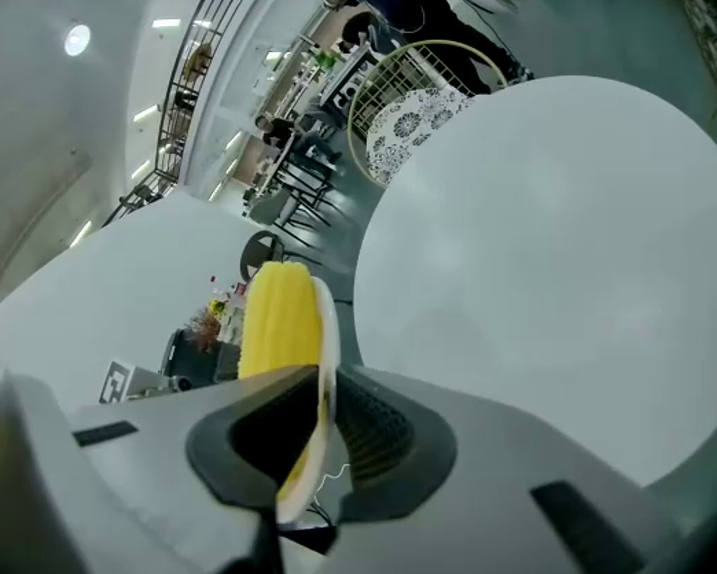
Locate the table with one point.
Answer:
(551,251)

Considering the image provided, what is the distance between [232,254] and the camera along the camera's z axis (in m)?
2.721

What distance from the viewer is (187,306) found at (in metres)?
1.959

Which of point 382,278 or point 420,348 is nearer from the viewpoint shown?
point 420,348

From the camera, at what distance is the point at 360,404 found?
0.293 ft

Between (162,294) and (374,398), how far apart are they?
2.863m

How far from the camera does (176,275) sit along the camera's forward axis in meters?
2.028

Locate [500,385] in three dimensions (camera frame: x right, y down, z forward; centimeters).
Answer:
(12.6, 8.7, 16.1)

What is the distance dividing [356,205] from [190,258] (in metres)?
2.326

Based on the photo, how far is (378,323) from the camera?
0.964 ft

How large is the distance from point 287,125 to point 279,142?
295 millimetres

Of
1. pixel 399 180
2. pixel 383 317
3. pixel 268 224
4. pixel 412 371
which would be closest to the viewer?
pixel 412 371

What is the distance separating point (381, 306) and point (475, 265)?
0.452ft

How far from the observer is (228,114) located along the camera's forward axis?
2952 mm

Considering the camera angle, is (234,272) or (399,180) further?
(234,272)

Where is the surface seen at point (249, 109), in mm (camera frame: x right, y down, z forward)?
(-2172, -3680, 3029)

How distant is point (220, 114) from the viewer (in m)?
2.873

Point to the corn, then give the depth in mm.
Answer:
(276, 319), 116 mm

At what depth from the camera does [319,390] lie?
10.6 cm
